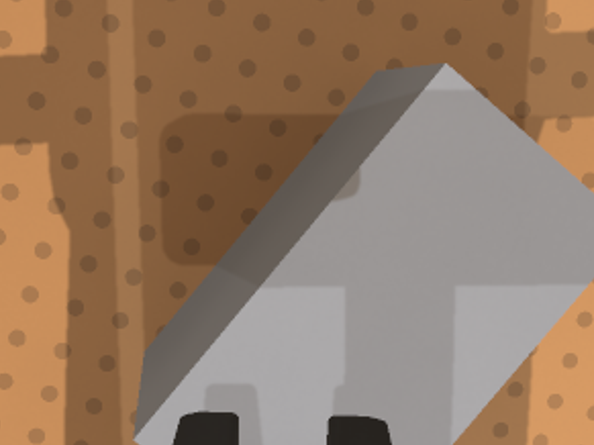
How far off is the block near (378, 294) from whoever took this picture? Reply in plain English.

The block near (378, 294) has a depth from the camera of 135 mm.

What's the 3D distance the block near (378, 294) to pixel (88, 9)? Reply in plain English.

Going straight from the block near (378, 294) to pixel (88, 9) covers 76 mm.

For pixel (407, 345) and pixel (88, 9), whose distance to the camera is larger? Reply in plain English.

For pixel (407, 345) versus pixel (88, 9), the deeper object is pixel (88, 9).

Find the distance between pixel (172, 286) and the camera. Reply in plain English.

From where the picture was taken, pixel (172, 286) is about 179 mm away.

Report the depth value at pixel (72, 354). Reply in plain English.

Pixel (72, 354) appears at a camera distance of 178 mm.

